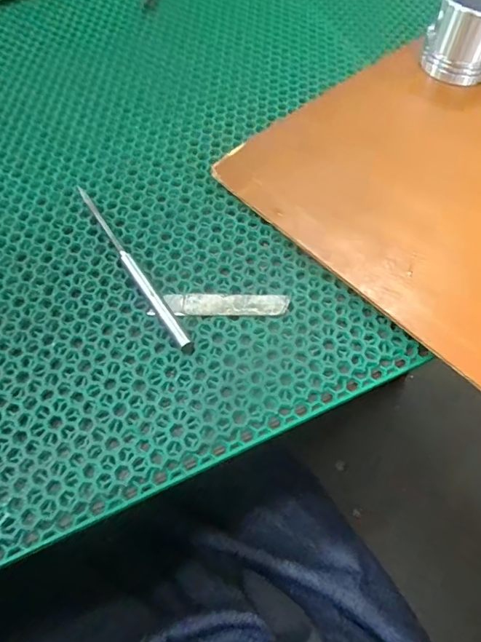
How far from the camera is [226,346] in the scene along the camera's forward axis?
34.1cm

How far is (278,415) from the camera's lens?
0.314 m

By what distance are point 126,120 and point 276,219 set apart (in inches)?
7.29

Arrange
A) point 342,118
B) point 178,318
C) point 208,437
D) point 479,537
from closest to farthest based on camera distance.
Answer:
point 208,437, point 178,318, point 342,118, point 479,537

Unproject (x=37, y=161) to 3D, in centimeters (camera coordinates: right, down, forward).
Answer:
(-18.3, -14.4, 43.1)

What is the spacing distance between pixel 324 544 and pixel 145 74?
1.598ft

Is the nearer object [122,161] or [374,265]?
[374,265]

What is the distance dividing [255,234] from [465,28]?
0.983ft

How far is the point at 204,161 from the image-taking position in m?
0.427

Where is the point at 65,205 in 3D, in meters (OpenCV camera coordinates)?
(-0.147, -0.097, 0.400)

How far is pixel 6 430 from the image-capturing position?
0.312m

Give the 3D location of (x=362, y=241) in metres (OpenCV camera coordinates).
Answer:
(0.097, -0.063, 0.366)

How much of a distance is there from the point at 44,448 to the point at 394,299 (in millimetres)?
264

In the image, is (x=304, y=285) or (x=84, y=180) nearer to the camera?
(x=304, y=285)

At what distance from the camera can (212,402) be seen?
1.053 feet

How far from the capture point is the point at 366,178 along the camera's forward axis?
40.8cm

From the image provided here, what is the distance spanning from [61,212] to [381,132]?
0.306 m

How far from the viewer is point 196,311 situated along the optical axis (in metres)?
0.352

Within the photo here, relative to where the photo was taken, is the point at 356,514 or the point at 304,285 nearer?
the point at 304,285

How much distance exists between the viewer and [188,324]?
34.9 centimetres

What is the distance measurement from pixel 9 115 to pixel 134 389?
1.046 ft

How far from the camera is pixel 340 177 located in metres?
0.408

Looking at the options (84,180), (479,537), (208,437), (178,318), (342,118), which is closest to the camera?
(208,437)
